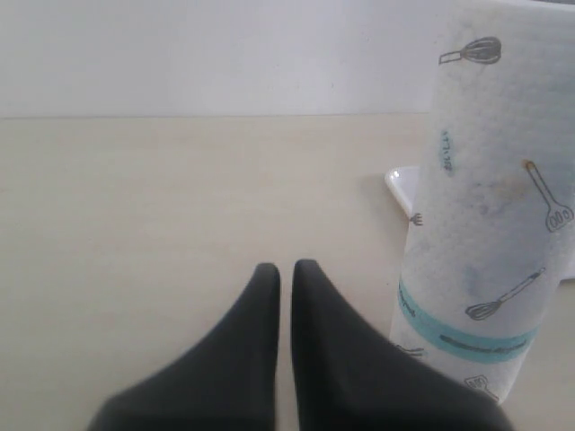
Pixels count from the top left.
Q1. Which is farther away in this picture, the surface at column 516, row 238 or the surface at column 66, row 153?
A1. surface at column 66, row 153

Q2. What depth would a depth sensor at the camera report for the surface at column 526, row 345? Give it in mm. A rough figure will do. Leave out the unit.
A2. 248

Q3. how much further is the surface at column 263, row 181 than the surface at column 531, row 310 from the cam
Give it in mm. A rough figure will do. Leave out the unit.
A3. 281

